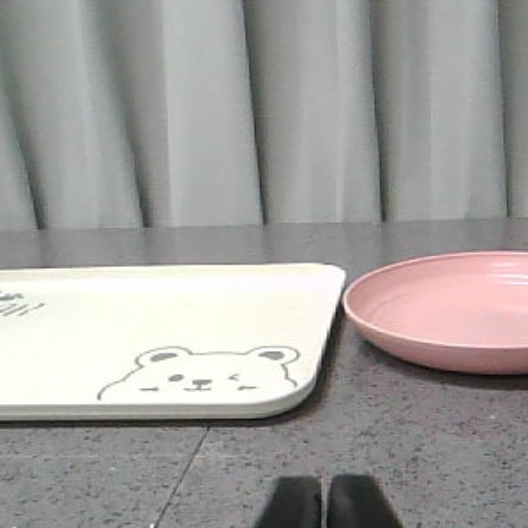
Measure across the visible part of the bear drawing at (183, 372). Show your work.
Physical size ≈ 9.7 cm
Edge pixels: (126, 375), (287, 367)
Size in the image = √((287 - 126)² + (375 - 367)²) = 161 px
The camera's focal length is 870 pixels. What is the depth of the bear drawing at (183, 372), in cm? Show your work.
Depth = focal length × physical size / size in the image = 870 × 9.7 / 161 = 52.4 cm
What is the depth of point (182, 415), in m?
0.470
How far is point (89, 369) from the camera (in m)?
0.544
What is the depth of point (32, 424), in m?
0.484
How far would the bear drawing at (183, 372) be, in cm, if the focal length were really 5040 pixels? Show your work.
Depth = focal length × physical size / size in the image = 5040 × 9.7 / 161 = 303.7 cm
